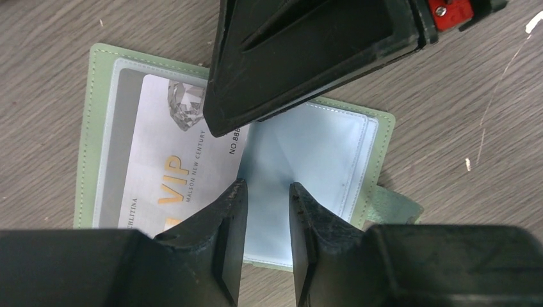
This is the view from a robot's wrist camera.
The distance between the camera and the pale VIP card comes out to 14.5 cm.
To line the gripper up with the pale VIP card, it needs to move 4.3 cm left.
